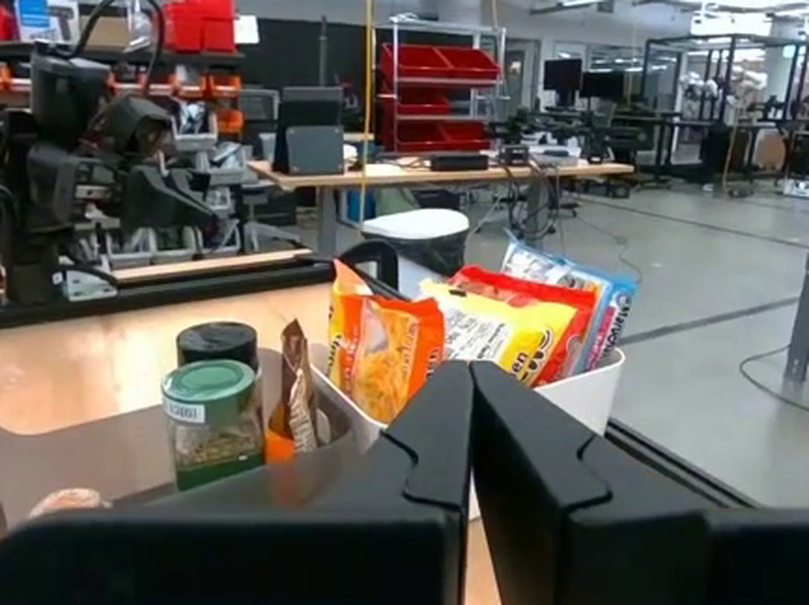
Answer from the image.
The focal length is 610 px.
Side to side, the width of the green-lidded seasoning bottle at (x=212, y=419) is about 4 cm.
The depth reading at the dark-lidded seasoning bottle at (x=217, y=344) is 31 cm.
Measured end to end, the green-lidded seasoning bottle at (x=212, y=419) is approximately 6 cm.
